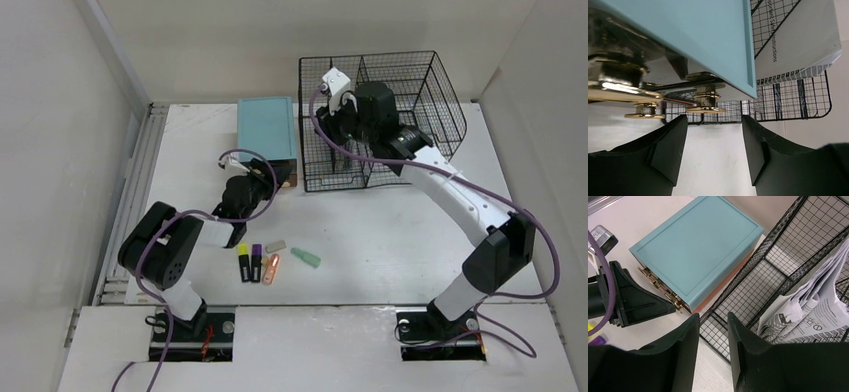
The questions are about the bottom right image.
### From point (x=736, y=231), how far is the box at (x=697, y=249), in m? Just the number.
0.093

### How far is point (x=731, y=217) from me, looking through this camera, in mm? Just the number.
348

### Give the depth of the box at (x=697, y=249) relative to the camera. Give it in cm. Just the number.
31.9

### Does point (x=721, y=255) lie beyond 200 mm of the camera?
yes

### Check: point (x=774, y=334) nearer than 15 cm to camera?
no

